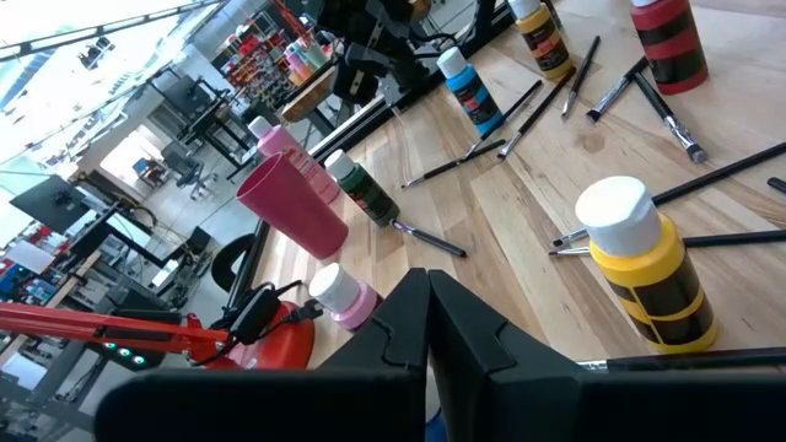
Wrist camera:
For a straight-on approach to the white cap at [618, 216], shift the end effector 7.5 cm right and 0.7 cm up.
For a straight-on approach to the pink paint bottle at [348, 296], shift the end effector 4.3 cm left and 8.2 cm down.
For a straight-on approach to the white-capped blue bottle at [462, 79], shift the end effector 6.1 cm right and 5.6 cm up.
